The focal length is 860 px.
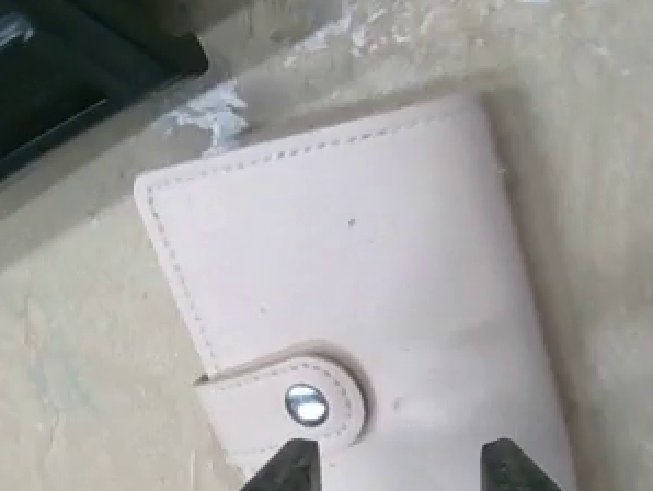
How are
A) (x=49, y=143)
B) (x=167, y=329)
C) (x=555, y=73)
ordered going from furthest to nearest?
(x=167, y=329) > (x=49, y=143) > (x=555, y=73)

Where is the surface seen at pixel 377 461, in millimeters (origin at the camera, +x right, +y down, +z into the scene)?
(11, 46, 178)

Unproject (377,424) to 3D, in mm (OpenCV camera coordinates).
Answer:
(11, 37, 175)

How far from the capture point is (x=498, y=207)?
157 millimetres

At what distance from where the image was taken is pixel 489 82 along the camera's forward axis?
0.16 m

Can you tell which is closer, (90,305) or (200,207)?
(200,207)

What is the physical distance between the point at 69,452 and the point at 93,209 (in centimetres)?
7.8

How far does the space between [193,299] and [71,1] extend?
66mm

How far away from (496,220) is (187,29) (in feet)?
0.25

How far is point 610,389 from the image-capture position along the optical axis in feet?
0.55

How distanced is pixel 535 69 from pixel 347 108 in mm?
39

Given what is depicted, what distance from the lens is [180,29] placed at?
0.19m

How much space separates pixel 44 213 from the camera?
222 millimetres

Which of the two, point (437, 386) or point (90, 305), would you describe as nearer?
point (437, 386)

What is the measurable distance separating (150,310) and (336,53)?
82mm

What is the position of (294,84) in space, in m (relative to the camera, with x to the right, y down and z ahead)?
(-0.006, -0.032, 0.180)

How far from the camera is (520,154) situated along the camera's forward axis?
16.2 centimetres

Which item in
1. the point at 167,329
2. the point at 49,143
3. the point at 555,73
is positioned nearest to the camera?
the point at 555,73

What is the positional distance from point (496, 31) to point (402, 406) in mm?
74

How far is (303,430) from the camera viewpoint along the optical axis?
18.1cm

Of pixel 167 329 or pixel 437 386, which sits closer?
pixel 437 386

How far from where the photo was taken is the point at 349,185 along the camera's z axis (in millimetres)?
163

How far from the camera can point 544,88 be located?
0.16 meters
